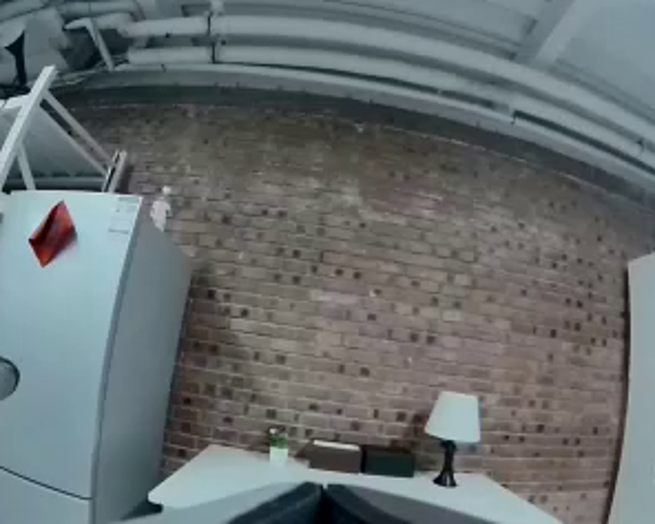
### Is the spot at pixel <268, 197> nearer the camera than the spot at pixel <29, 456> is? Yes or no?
No

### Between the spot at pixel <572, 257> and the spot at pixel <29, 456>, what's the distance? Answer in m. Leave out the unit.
2.47

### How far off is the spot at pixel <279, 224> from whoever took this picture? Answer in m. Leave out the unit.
1.57

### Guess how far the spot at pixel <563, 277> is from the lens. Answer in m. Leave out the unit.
1.59

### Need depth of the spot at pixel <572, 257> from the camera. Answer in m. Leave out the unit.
1.63

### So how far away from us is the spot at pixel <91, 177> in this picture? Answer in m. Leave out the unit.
1.57

